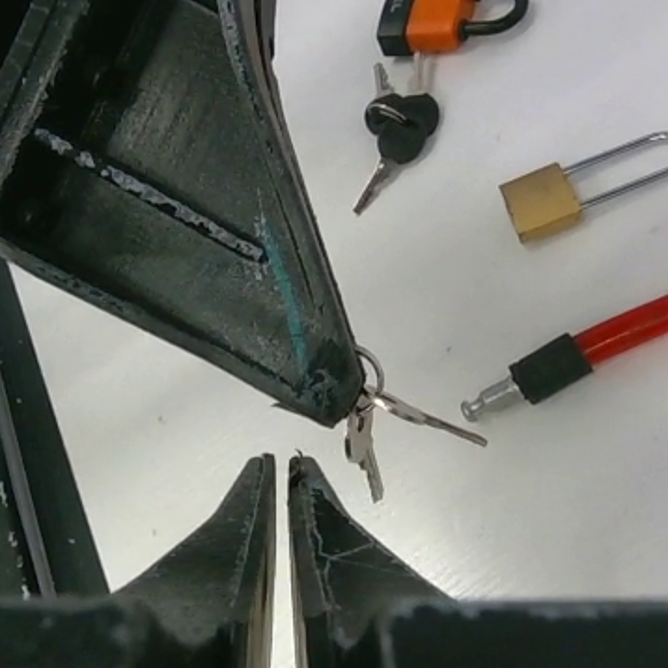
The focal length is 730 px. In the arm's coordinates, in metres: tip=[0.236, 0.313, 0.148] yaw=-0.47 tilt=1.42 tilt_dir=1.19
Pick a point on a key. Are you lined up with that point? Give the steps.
Key: pixel (359, 430)
Where the gripper would land if lowered vertically: (470, 602)
Gap right in the picture: about 0.017 m (as if seen from straight overhead; perspective puts the point's pixel left of the landing spot)
Gap up in the picture: about 0.006 m
Picture right, in the arm's axes = (cos(yaw), sin(yaw)) = (cos(-0.47), sin(-0.47)) = (0.892, -0.453)
Picture up, in the arm's axes = (-sin(yaw), cos(yaw)) = (0.453, 0.892)
Move = gap right * picture right + gap up * picture up = 0.017 * (0.892, -0.453) + 0.006 * (0.453, 0.892) = (0.018, -0.002) m
Target = tip + move = (0.236, 0.313) + (0.018, -0.002) = (0.254, 0.311) m
Distance to move = sqrt(0.018^2 + (-0.002)^2) = 0.018 m
Lined up (within 0.02 m)? 0.018 < 0.02, so yes
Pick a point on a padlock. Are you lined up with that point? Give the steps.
Padlock: pixel (542, 198)
Where the gripper would land if lowered vertically: (470, 602)
Gap right in the picture: about 0.054 m
Gap up in the picture: about 0.153 m
Picture right, in the arm's axes = (cos(yaw), sin(yaw)) = (cos(-0.47), sin(-0.47)) = (0.892, -0.453)
Picture up, in the arm's axes = (-sin(yaw), cos(yaw)) = (0.453, 0.892)
Move = gap right * picture right + gap up * picture up = 0.054 * (0.892, -0.453) + 0.153 * (0.453, 0.892) = (0.117, 0.112) m
Target = tip + move = (0.236, 0.313) + (0.117, 0.112) = (0.353, 0.425) m
Distance to move = sqrt(0.117^2 + 0.112^2) = 0.162 m
Lined up (within 0.02 m)? 0.162 >= 0.02, so no
